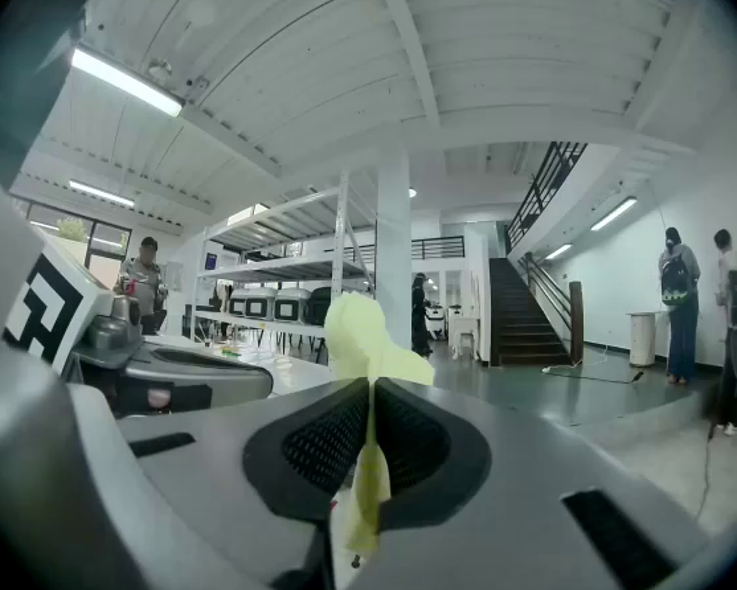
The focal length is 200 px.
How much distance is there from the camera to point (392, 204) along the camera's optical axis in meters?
1.49

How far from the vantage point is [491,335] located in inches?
112.77

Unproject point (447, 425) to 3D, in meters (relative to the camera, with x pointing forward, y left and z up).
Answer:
(0.060, -0.027, -0.046)

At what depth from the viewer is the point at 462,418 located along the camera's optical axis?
0.06 metres

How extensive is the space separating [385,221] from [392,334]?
0.86 meters

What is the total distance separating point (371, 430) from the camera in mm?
109

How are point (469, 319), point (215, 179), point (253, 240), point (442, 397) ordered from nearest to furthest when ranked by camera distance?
point (442, 397), point (253, 240), point (215, 179), point (469, 319)

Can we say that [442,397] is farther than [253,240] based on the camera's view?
No

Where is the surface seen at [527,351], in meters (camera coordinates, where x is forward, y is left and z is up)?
(2.824, -2.722, -1.014)

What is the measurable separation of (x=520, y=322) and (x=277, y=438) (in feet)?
14.86

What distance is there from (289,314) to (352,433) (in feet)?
4.59

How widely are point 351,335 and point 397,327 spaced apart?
1.30 metres

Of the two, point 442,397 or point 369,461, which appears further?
point 369,461

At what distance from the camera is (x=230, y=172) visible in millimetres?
2211

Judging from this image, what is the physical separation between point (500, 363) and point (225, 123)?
4.80 metres

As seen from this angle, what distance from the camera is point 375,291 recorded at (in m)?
1.49

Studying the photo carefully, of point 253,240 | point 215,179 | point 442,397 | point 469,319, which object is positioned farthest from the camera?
point 469,319

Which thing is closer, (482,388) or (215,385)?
(215,385)

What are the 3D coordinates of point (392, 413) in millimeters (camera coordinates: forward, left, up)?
(94, -12, -61)

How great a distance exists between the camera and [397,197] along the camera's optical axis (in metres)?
1.48

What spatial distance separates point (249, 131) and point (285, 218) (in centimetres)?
126.6

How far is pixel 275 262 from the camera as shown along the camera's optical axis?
4.182ft

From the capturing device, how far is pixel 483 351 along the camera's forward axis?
2877mm
